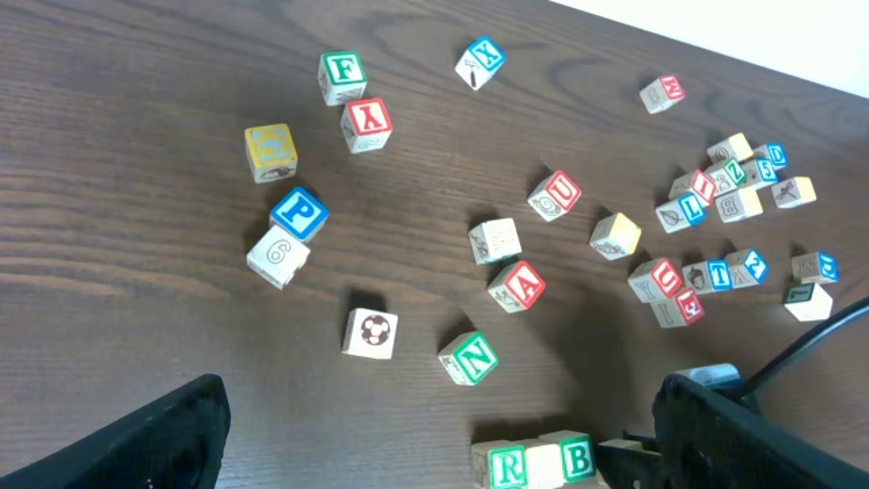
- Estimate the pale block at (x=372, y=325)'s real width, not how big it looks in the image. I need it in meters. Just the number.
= 0.034
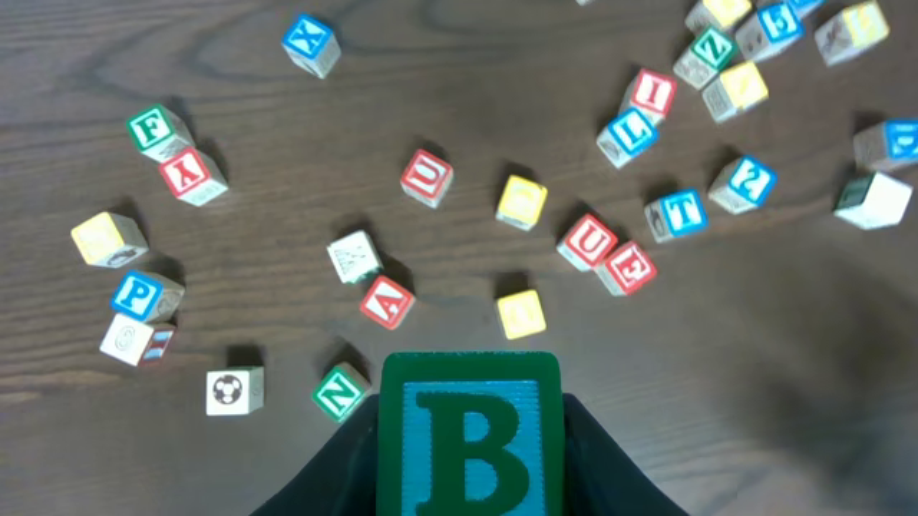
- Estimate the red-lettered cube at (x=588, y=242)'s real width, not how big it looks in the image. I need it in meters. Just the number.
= 0.030
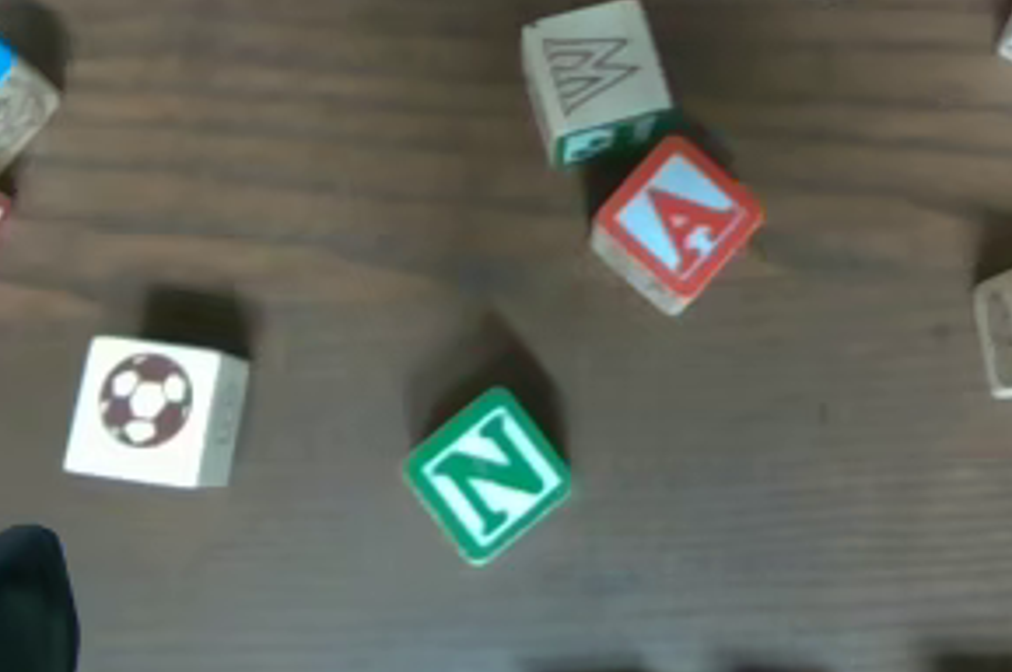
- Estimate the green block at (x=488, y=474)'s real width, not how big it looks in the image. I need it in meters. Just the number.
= 0.029
